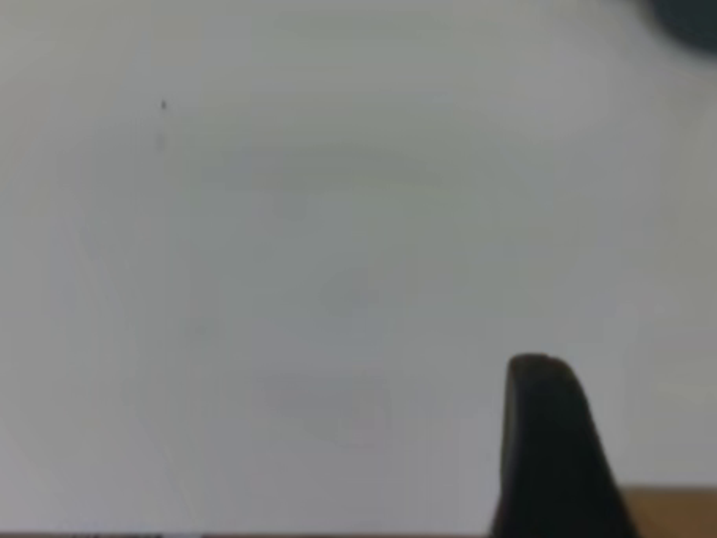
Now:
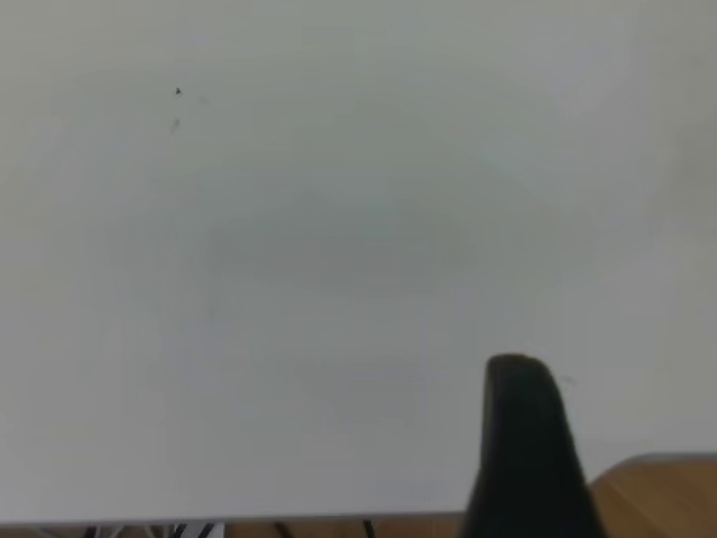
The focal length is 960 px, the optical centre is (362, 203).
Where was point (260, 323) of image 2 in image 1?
[245, 341]
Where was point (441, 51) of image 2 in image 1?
[433, 70]
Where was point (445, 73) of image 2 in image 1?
[437, 93]
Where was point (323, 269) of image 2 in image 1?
[308, 289]
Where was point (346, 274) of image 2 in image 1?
[331, 295]
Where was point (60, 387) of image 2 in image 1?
[47, 399]
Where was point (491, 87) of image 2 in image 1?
[481, 109]
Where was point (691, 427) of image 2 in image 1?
[660, 458]
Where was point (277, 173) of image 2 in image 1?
[266, 190]
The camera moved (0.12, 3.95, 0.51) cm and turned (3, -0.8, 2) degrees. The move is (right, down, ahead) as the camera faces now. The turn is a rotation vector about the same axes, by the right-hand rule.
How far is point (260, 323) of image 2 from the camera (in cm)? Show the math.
In image 1: (245, 341)
Lens distortion: small
With the camera's turn undone = (245, 341) rotated by (-3, 0.8, -2) degrees = (263, 396)
Disparity in y = 396 - 323 = 73 px
Pixels from centre = 396 - 203 = 193 px
Depth = (focal length · move down - pixels from centre · move ahead) / disparity = (960 · 3.95 - 193 · 0.51) / 73 = (3792 - 98.43) / 73 = 3693.57 / 73 = 50.6 cm
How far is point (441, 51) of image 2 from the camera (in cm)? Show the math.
In image 1: (433, 70)
Lens distortion: small
With the camera's turn undone = (433, 70) rotated by (-3, 0.8, -2) degrees = (442, 118)
Disparity in y = 118 - 51 = 67 px
Pixels from centre = 118 - 203 = -85 px
Depth = (focal length · move down - pixels from centre · move ahead) / disparity = (960 · 3.95 - (-85) · 0.51) / 67 = (3792 - (-43.35)) / 67 = 3835.35 / 67 = 57.2 cm
